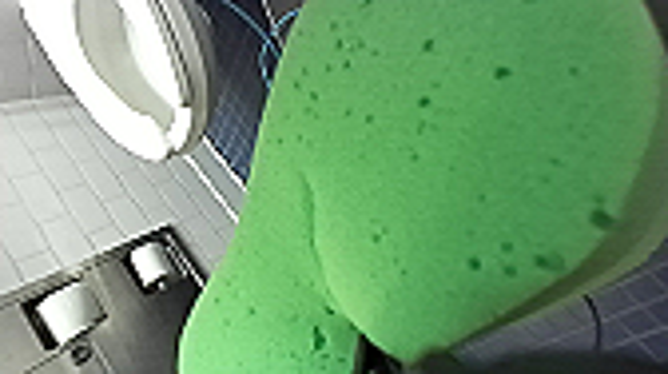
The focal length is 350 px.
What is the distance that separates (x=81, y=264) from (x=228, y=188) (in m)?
0.455

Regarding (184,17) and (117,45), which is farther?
(117,45)

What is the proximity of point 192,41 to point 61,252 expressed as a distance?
683 mm

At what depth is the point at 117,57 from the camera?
2.622 feet

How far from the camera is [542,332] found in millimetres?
787

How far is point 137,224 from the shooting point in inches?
39.37

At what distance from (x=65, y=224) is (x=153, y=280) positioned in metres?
0.284

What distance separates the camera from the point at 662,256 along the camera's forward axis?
618mm

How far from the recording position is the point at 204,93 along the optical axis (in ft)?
1.975

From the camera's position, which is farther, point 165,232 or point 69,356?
point 165,232

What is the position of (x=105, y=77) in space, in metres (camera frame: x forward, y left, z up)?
(0.774, 0.491, 0.252)

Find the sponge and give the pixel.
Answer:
(447, 169)

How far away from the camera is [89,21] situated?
2.487ft

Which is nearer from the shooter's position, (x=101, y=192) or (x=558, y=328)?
(x=558, y=328)

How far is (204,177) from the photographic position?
1161 mm

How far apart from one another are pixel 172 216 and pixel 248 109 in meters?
0.398

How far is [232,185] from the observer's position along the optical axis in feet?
3.867

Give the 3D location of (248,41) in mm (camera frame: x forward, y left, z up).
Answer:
(955, 209, 409)
